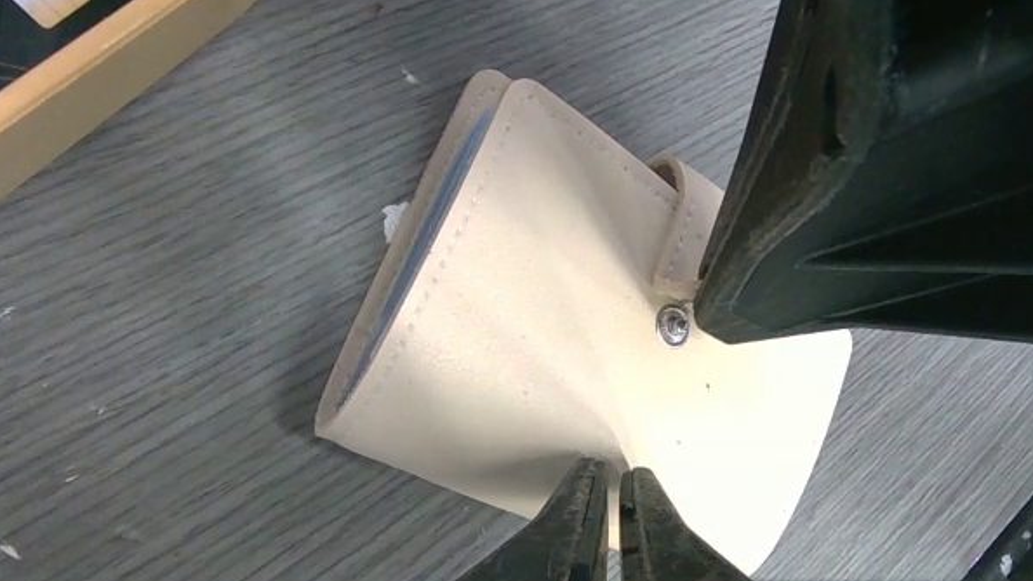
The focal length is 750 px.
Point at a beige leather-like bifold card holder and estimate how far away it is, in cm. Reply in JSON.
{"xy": [564, 359], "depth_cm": 13.9}
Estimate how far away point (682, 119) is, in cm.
17.8
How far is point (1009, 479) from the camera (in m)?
0.276
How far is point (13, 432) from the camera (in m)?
0.114
